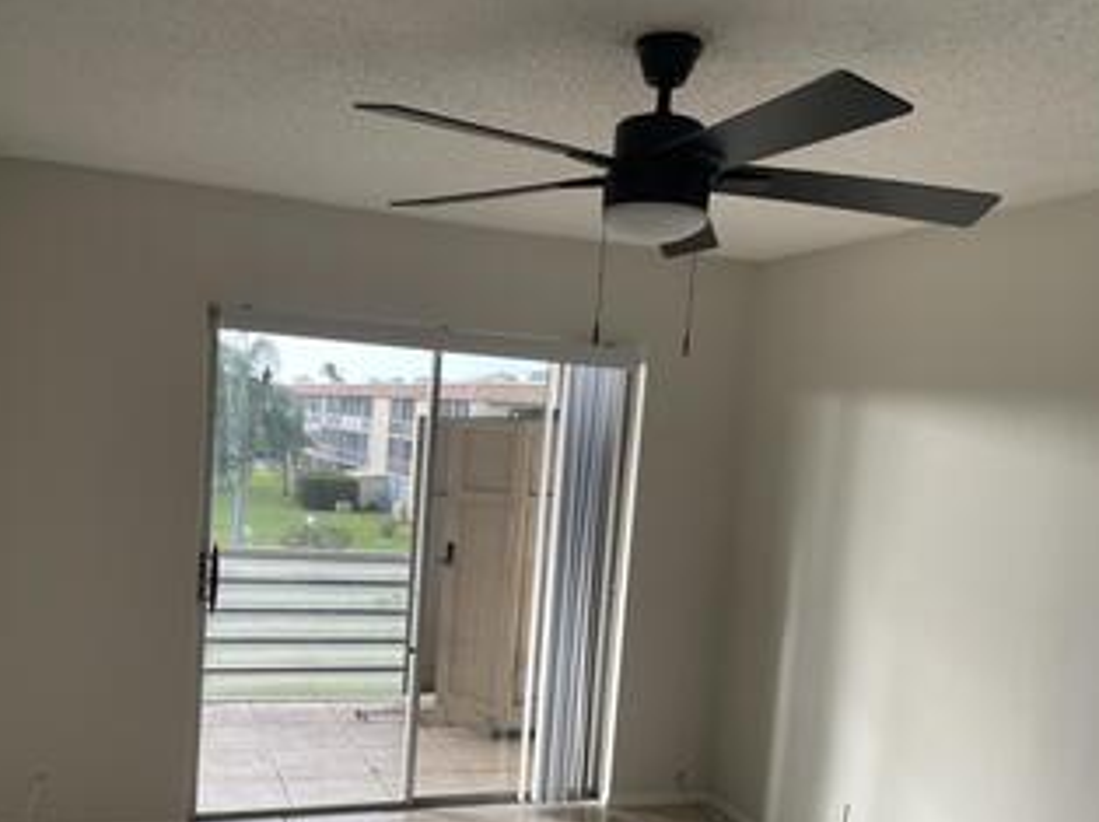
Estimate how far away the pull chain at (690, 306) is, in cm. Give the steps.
Opposite edges: (694, 255), (686, 357)
Real size ≈ 21.3 cm
Apparent size = √((694 − 686)² + (357 − 255)²) = 102 px
Focal length ≈ 1050 px
Depth = focal length × real size / apparent size = 1050 × 21.3 / 102 = 219.3 cm
